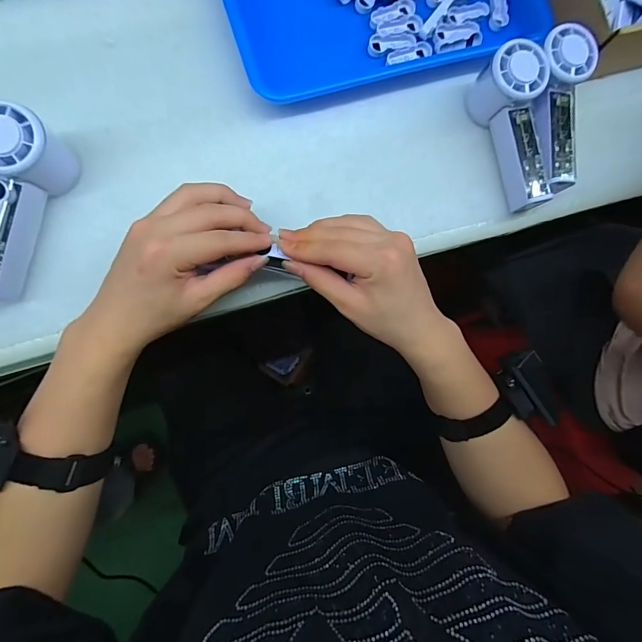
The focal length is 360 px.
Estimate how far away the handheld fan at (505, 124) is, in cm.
37.1
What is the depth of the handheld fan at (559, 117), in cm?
37.8
